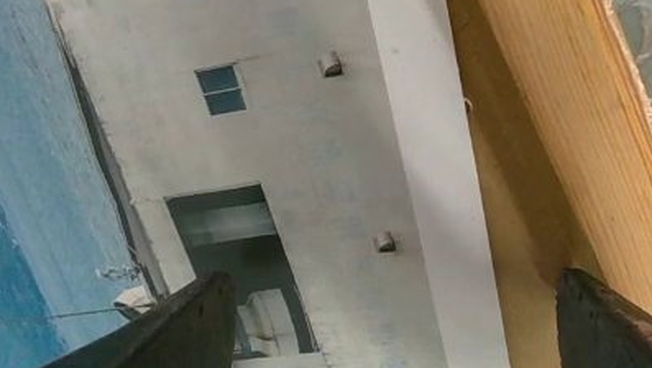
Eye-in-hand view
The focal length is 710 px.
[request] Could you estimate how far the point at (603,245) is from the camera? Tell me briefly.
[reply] That's 134 mm.
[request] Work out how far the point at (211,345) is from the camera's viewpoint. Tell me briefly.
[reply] Roughly 130 mm from the viewpoint.
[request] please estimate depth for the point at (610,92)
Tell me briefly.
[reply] It's about 124 mm away.
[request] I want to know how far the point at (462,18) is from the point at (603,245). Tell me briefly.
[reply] ~52 mm
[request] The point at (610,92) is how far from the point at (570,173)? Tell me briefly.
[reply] Approximately 17 mm.
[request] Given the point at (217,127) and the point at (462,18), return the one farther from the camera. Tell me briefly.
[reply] The point at (217,127), I'd say.
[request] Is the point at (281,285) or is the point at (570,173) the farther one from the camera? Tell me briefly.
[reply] It would be the point at (281,285).
